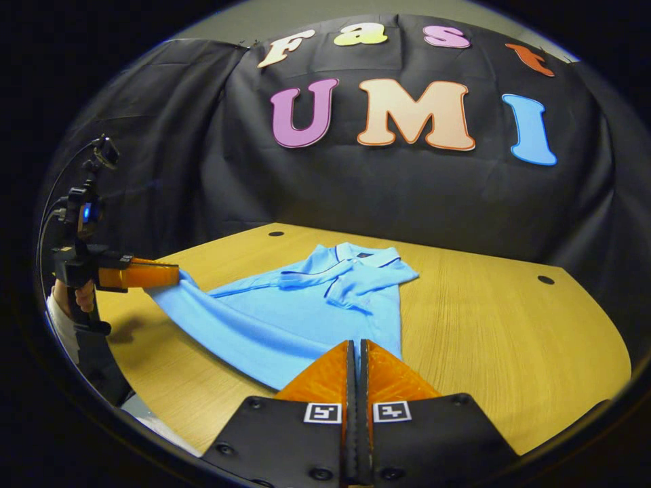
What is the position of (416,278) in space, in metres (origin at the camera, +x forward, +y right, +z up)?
(0.412, 0.186, -0.080)

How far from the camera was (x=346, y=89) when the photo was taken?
1.879 feet

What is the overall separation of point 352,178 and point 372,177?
6.8 centimetres

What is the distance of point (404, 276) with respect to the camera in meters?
0.403

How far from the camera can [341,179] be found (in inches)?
27.32

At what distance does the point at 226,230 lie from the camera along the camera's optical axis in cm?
96.9

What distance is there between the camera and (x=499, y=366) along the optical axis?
15.5 cm

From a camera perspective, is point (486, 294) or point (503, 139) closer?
point (486, 294)

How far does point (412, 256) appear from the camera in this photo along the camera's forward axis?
1.770ft

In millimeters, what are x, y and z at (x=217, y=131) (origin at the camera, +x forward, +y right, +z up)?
(837, -564, 628)

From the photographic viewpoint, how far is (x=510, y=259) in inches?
18.98

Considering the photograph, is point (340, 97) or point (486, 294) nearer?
point (486, 294)

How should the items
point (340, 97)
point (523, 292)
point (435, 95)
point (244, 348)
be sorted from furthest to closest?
1. point (340, 97)
2. point (435, 95)
3. point (523, 292)
4. point (244, 348)

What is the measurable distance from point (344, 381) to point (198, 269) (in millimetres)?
481

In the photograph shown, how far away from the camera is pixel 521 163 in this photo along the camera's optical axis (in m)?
0.404

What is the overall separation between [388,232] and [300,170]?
0.402 m

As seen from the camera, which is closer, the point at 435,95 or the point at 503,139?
the point at 503,139

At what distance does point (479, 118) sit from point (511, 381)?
747mm

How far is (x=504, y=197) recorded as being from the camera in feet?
1.538

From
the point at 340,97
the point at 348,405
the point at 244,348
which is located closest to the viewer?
the point at 348,405

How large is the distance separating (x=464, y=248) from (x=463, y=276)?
23.0cm

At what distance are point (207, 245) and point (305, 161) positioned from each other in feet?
1.508

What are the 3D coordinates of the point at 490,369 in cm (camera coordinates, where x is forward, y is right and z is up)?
(15.6, 18.6, -17.0)
